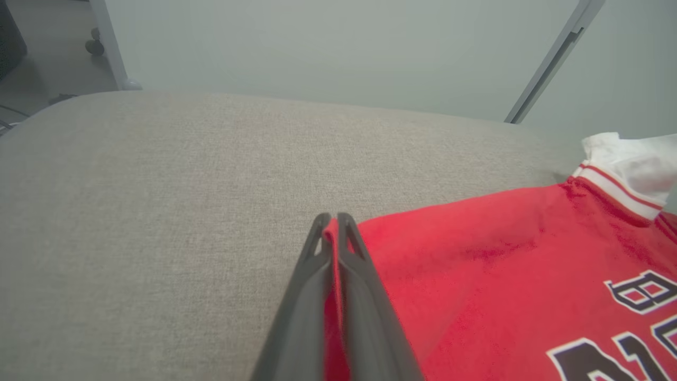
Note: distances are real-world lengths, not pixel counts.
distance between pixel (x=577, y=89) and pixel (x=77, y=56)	84.2 inches
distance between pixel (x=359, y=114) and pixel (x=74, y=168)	10.7 inches
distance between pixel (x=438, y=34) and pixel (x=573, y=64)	16.6 inches
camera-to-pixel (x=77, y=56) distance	48.8 inches
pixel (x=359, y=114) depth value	12.4 inches
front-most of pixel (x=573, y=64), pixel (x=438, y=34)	pixel (x=438, y=34)
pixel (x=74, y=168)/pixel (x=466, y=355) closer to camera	pixel (x=466, y=355)
